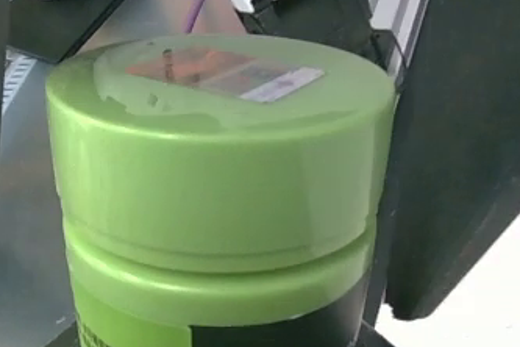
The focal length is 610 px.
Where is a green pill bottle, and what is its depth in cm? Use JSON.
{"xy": [219, 160], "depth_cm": 7.2}
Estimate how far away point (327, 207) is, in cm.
8.0
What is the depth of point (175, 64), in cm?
9.4
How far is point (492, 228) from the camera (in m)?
0.106
